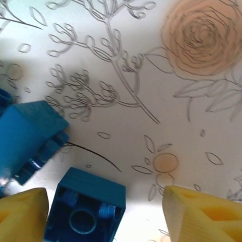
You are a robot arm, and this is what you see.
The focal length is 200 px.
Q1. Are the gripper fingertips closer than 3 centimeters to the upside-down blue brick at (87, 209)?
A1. Yes.

